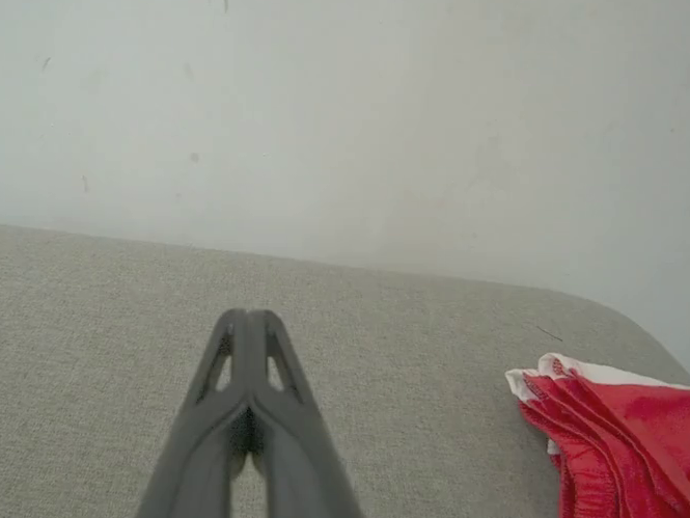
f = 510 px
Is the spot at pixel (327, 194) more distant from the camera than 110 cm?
no
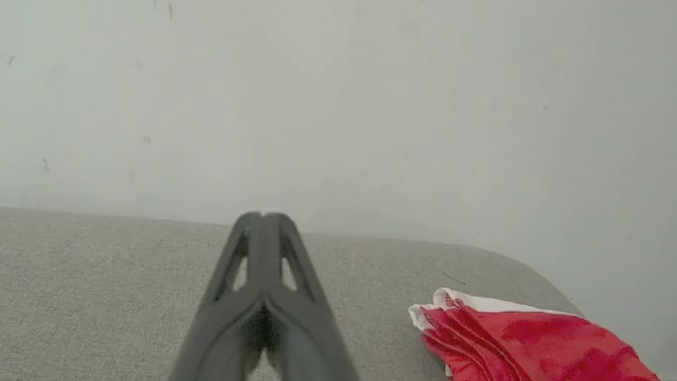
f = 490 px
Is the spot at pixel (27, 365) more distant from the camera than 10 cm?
yes
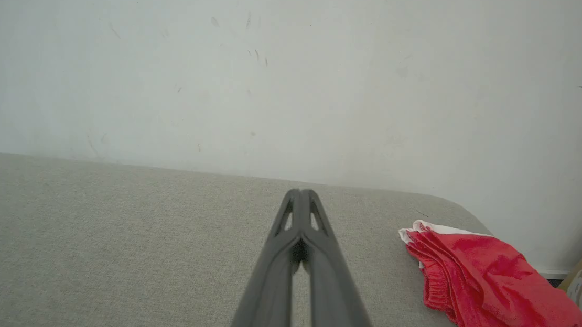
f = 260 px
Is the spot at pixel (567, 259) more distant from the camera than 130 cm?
no
